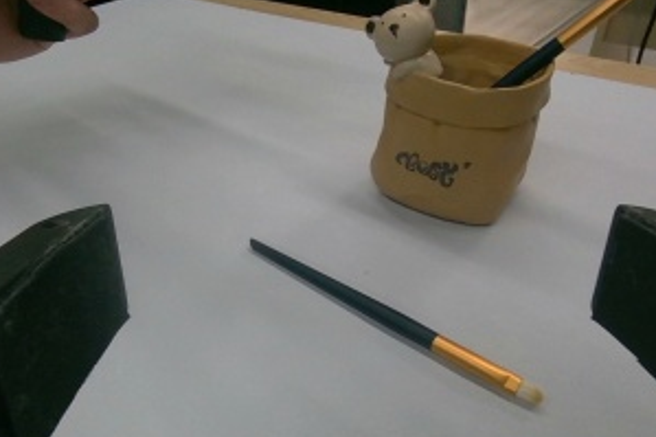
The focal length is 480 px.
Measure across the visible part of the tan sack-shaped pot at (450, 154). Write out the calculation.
True size ≈ 10.0 cm
Edges: (436, 216), (481, 35)
Size in pixels = √((481 − 436)² + (216 − 35)²) = 187 px
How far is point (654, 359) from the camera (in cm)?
7.8
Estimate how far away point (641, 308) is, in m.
0.080
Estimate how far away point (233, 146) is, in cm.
33.6
